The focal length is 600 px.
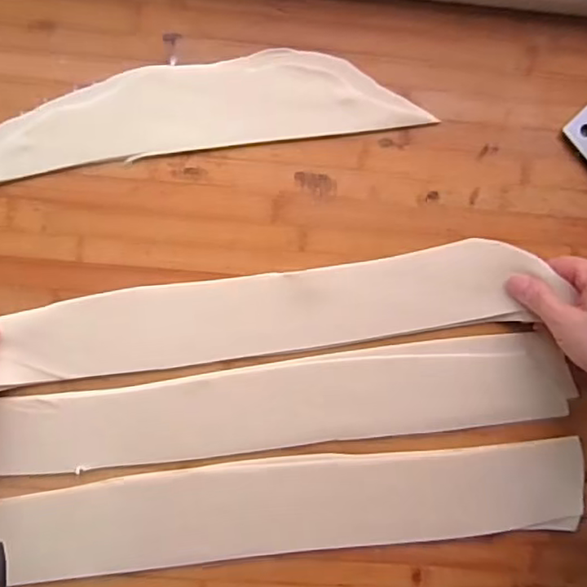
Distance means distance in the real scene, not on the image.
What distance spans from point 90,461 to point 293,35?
36.0cm

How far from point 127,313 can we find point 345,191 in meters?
0.190

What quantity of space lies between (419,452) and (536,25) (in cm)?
34.9

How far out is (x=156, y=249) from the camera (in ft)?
1.467

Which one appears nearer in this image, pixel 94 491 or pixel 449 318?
pixel 94 491

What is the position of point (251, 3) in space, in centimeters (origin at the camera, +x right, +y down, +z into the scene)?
(-3.3, -22.2, 46.8)

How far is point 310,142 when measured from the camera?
467 millimetres

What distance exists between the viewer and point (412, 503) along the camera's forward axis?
490 mm

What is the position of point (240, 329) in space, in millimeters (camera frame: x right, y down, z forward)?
(-41, 28, 452)

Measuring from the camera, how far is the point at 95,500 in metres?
0.435

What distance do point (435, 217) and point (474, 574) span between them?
29.1 cm

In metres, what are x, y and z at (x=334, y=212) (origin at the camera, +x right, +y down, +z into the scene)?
(0.031, -0.062, 0.469)

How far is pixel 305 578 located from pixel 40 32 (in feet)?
1.531

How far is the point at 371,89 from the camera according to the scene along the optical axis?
1.534 ft

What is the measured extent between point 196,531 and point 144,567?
47 mm

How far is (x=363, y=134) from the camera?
0.474 metres

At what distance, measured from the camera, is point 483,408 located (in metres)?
0.488

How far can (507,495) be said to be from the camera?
0.493m

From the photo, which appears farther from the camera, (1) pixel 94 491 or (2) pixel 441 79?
(2) pixel 441 79

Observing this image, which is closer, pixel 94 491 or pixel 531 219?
pixel 94 491

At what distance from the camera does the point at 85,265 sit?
440mm
